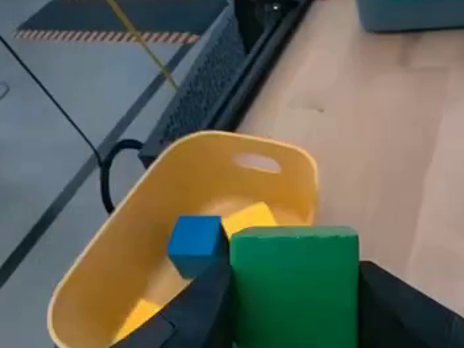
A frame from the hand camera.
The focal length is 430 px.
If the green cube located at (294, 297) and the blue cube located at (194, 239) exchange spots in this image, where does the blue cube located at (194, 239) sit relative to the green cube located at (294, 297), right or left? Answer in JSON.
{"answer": "right"}
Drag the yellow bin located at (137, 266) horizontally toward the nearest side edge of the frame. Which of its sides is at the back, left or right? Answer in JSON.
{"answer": "right"}
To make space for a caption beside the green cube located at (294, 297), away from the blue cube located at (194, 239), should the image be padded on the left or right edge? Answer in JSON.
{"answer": "right"}
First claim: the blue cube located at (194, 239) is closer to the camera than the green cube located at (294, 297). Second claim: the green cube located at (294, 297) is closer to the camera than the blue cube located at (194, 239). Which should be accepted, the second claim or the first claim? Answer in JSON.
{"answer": "the second claim"}
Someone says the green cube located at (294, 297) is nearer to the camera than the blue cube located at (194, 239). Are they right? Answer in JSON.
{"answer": "yes"}
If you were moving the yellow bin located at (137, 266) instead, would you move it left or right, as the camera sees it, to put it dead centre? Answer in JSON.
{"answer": "right"}
